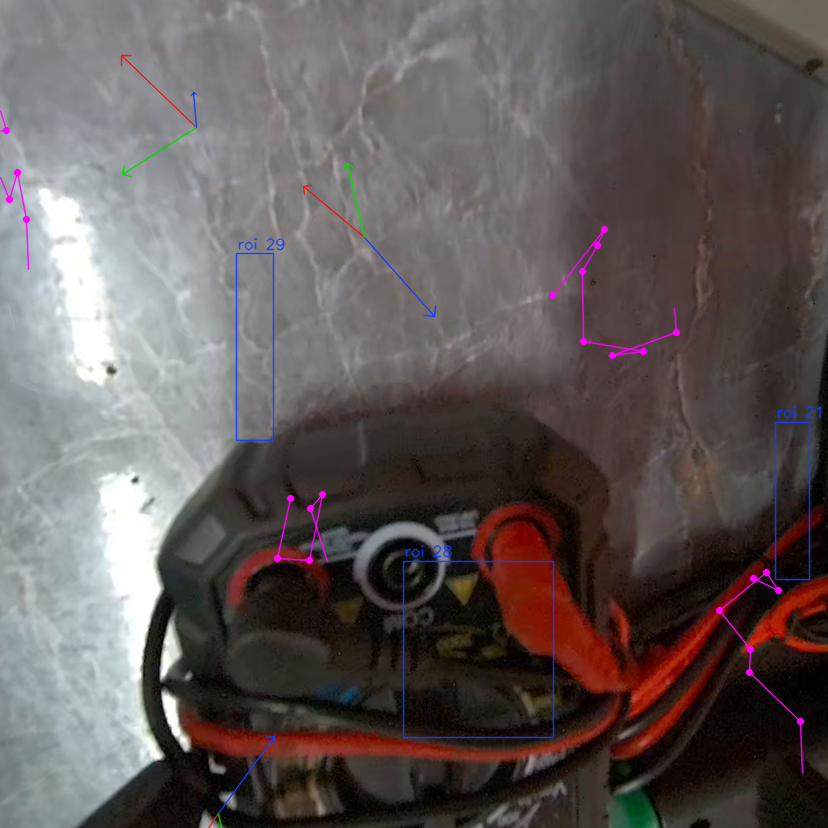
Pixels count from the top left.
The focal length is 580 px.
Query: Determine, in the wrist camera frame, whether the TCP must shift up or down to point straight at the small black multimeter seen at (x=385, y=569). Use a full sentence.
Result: To line up on the small black multimeter seen at (x=385, y=569), the camera view shows the gripper should go up.
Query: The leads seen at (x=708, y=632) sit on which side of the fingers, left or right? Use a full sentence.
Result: For alignment with the leads seen at (x=708, y=632), the direction of travel is right.
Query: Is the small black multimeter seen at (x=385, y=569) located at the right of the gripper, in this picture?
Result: no
